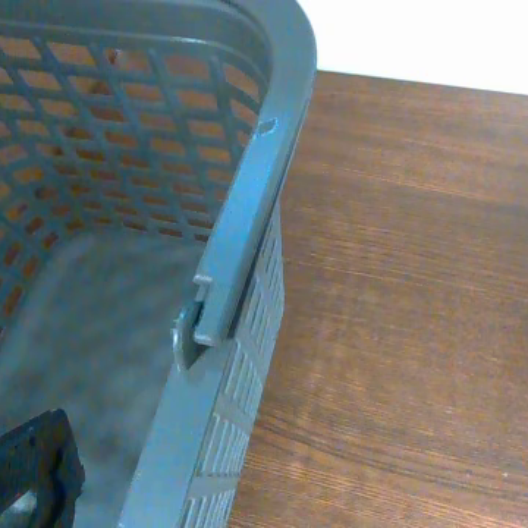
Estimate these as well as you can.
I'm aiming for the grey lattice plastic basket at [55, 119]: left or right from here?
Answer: left
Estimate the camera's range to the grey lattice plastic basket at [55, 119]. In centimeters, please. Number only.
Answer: 33.7
